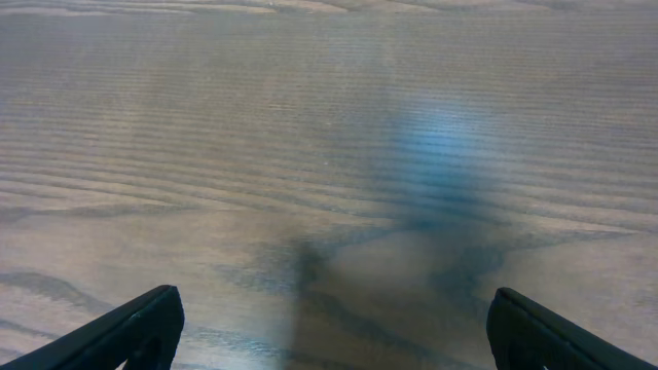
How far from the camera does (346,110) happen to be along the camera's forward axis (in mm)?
233

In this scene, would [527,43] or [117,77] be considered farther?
[117,77]

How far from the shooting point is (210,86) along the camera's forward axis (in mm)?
255

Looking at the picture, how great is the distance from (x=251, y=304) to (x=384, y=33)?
0.719 feet

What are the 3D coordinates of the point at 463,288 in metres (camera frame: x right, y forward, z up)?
(0.070, 0.176, -0.054)

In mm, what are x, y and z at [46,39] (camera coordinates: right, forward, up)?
(-259, 300, 133)

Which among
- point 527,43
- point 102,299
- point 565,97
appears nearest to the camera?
point 102,299

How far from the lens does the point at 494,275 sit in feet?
0.579

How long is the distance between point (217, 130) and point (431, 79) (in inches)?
6.15

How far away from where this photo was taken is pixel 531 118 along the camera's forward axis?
0.216 meters

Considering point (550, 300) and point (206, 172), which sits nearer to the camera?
point (550, 300)

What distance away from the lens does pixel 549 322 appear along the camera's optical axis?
0.071 meters

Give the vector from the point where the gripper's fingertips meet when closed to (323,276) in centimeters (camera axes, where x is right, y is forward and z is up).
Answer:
(-0.4, 9.0, -1.7)

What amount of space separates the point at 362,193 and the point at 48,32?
1.085 ft

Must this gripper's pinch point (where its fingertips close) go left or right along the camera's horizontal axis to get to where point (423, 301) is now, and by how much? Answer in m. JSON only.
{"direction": "right", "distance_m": 0.049}

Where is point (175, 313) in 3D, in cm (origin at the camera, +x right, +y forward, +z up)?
(-4.5, 9.5, -3.7)

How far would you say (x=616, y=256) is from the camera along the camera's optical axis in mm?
175

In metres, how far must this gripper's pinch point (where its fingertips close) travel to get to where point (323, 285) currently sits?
0.090

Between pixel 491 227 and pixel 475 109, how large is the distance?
83 mm

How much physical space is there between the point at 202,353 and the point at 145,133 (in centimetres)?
15.8

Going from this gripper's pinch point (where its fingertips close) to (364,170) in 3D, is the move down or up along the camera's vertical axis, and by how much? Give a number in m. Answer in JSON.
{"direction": "up", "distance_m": 0.044}

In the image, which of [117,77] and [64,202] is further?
[117,77]

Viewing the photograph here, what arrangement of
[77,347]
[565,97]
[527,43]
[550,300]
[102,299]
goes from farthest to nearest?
[527,43], [565,97], [102,299], [550,300], [77,347]

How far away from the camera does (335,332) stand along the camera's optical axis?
6.78 inches

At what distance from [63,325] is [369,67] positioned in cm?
25.3

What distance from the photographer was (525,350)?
78 millimetres

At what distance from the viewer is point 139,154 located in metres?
0.234
